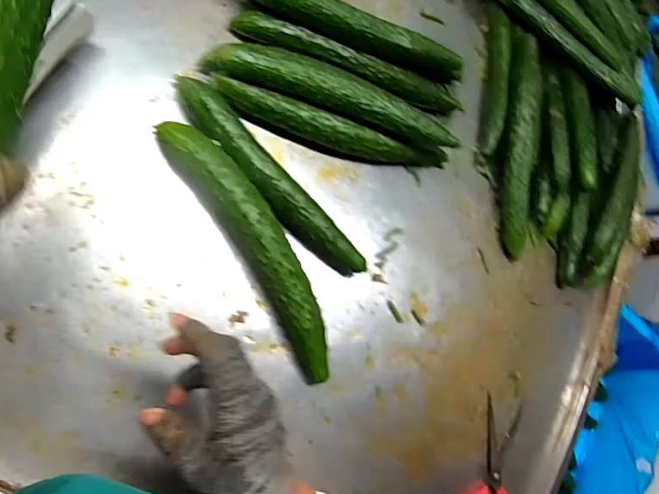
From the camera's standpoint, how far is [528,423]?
595mm

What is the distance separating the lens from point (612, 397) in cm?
95.1

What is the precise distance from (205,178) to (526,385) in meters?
0.443

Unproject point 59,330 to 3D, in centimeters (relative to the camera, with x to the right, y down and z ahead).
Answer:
(-23.1, 7.1, 40.5)

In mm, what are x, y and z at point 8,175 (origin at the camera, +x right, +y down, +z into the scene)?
(-132, -33, 190)

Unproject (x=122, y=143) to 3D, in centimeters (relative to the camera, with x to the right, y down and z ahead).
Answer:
(-18.5, -9.8, 44.7)

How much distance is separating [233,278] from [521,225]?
0.330m

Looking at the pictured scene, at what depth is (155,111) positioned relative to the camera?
461 millimetres

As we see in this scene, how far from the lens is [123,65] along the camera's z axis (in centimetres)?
45.3

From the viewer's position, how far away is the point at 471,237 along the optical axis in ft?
1.898

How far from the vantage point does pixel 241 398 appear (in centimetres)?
29.6

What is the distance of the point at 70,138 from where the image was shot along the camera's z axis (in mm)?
430

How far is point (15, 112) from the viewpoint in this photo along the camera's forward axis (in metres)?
0.191

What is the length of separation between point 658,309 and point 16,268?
4.337ft

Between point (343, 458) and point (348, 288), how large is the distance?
169 mm

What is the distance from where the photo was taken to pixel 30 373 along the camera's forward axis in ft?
1.277
